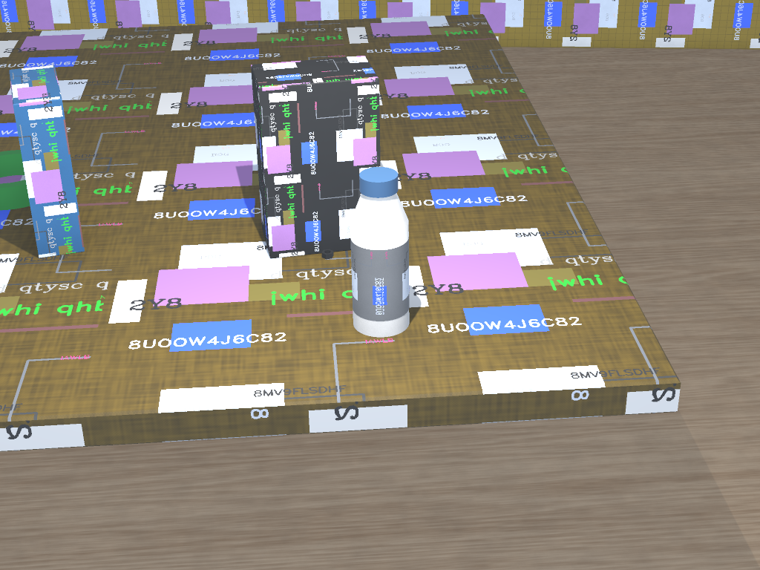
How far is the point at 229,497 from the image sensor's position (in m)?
2.171

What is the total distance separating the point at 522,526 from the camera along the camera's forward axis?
6.857 ft

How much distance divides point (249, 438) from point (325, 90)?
1379mm

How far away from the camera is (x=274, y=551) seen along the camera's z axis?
6.710 ft

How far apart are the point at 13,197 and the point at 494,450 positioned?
128.3cm

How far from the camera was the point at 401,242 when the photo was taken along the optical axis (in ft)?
3.127

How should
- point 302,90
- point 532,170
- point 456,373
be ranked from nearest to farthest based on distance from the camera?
1. point 456,373
2. point 302,90
3. point 532,170

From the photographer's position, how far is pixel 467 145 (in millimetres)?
1339

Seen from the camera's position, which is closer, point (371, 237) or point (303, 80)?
point (371, 237)

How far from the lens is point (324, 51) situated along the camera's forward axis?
1633 mm

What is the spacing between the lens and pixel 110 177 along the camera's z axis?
127.6cm

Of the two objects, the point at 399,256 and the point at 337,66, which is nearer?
the point at 399,256

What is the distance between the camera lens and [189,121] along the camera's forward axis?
1415 mm

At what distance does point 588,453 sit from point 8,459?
1083 mm

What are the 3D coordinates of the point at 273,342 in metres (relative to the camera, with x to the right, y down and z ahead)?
(-0.086, 0.046, 0.981)

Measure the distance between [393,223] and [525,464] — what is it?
4.520 ft

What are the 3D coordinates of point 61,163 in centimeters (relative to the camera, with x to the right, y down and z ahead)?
(-28.3, -10.8, 108.1)
